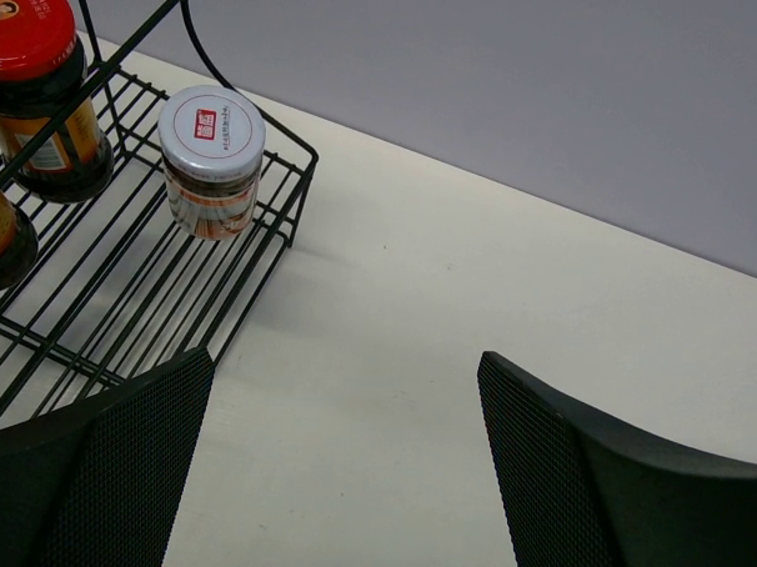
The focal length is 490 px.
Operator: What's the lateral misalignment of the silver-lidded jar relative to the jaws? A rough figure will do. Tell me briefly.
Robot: About 8 centimeters left, I think.
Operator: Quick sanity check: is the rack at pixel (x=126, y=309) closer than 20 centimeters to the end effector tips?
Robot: No.
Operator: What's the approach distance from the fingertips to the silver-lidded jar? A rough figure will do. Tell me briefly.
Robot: About 16 centimeters along the axis.
